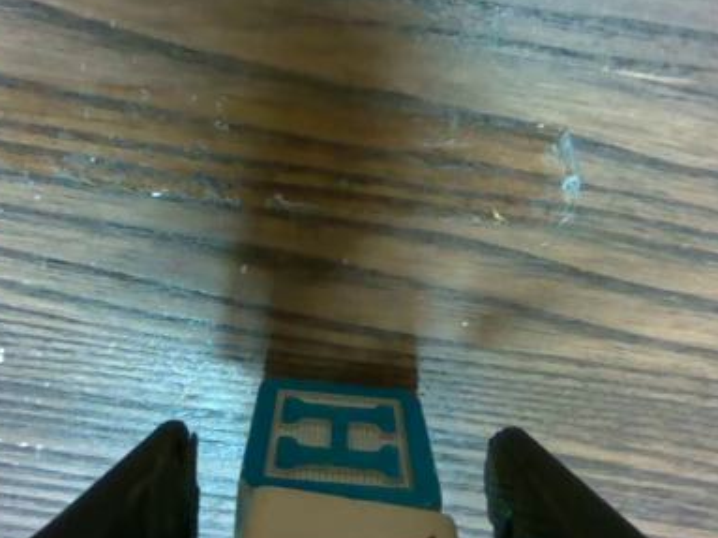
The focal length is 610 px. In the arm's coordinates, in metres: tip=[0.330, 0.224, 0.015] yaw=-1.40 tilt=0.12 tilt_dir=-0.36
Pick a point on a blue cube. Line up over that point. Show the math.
Blue cube: pixel (336, 441)
Spot straight below the gripper: (356, 457)
Offset right in the image ≈ -0.003 m
Offset up in the image ≈ 0.001 m
Image right, in the arm's axes = (cos(yaw), sin(yaw)) = (cos(-1.40), sin(-1.40)) = (0.170, -0.985)
Image up, in the arm's axes = (-sin(yaw), cos(yaw)) = (0.985, 0.170)
Move = offset right × image right + offset up × image up = -0.003 × (0.170, -0.985) + 0.001 × (0.985, 0.170) = (0.000, 0.003) m
New position = tip + move = (0.330, 0.224) + (0.000, 0.003) = (0.330, 0.227) m
Distance to move = √(0.000² + 0.003²) = 0.003 m
Already lined up (within 0.02 m)? 0.003 < 0.02, so yes
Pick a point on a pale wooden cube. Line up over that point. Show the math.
Pale wooden cube: pixel (312, 533)
Spot straight below the gripper: (356, 457)
Offset right in the image ≈ -0.007 m
Offset up in the image ≈ 0.000 m
Image right, in the arm's axes = (cos(yaw), sin(yaw)) = (cos(-1.40), sin(-1.40)) = (0.170, -0.985)
Image up, in the arm's axes = (-sin(yaw), cos(yaw)) = (0.985, 0.170)
Move = offset right × image right + offset up × image up = -0.007 × (0.170, -0.985) + 0.000 × (0.985, 0.170) = (-0.001, 0.007) m
New position = tip + move = (0.330, 0.224) + (-0.001, 0.007) = (0.329, 0.231) m
Distance to move = √((-0.001)² + 0.007²) = 0.007 m
Already lined up (within 0.02 m)? 0.007 < 0.02, so yes
